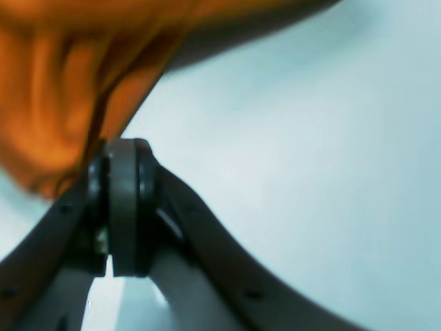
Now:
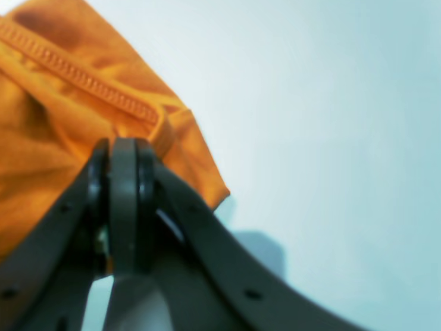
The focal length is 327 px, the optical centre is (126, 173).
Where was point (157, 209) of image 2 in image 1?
on the gripper
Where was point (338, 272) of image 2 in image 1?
out of view
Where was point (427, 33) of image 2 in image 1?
out of view
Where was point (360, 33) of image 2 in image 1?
out of view
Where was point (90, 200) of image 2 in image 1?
on the gripper
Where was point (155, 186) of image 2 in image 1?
on the gripper
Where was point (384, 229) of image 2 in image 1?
out of view
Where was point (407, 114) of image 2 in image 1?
out of view
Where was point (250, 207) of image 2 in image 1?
out of view
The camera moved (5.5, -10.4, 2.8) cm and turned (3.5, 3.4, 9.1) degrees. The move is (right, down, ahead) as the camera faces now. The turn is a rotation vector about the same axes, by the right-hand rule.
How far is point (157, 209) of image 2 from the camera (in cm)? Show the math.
Match in image 1: it moves with the camera, so can't triangulate
Estimated depth ≈ 9.1 cm
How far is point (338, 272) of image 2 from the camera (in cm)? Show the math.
Match in image 1: out of view, so can't triangulate
Estimated depth ≈ 12.7 cm
